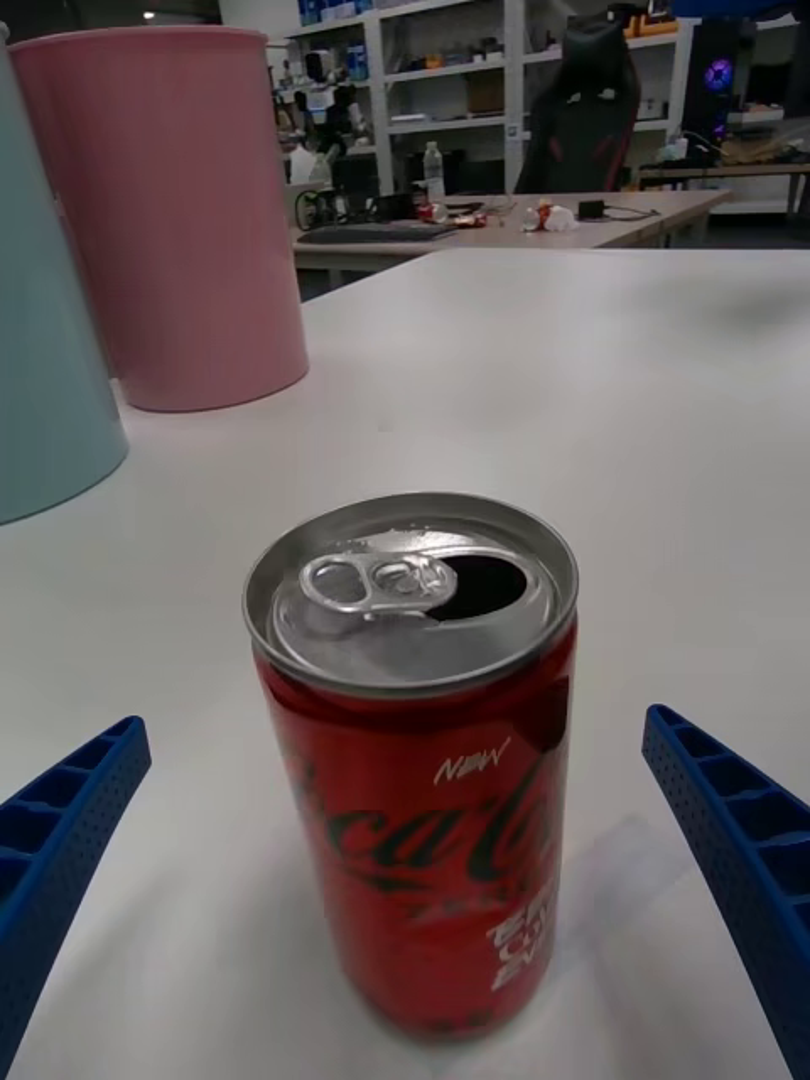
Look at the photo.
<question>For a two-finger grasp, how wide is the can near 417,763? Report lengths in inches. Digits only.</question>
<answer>1.9</answer>
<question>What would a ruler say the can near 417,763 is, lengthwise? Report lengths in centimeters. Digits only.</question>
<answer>10.9</answer>
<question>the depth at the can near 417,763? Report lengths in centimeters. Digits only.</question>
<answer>9.2</answer>
